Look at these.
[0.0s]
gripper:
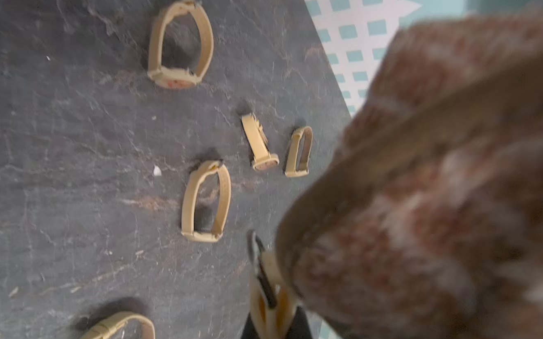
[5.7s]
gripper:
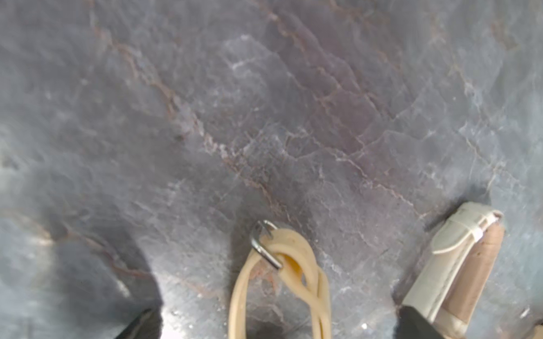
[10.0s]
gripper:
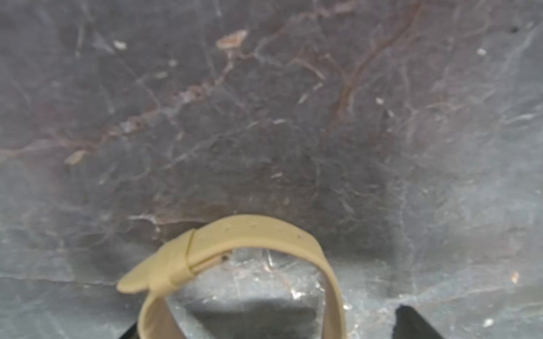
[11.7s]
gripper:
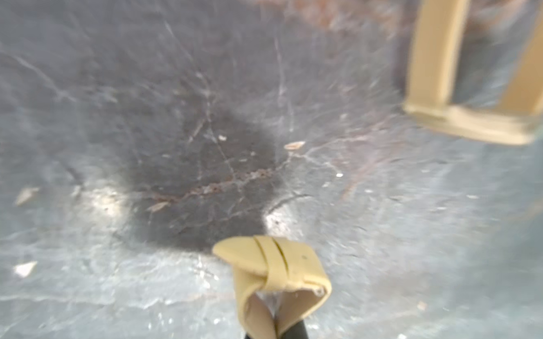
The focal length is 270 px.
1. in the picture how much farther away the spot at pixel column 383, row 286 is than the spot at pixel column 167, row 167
5.0 centimetres
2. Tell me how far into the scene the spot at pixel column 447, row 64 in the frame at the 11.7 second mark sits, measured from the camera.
9.3 centimetres
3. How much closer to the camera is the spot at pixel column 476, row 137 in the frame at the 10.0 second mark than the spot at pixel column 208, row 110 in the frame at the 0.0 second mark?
22.0 centimetres
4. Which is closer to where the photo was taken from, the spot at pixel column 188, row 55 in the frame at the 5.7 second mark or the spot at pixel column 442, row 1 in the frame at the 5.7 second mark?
The spot at pixel column 188, row 55 in the frame at the 5.7 second mark
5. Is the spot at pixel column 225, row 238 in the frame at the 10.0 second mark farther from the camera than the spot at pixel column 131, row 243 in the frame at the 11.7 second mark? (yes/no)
No
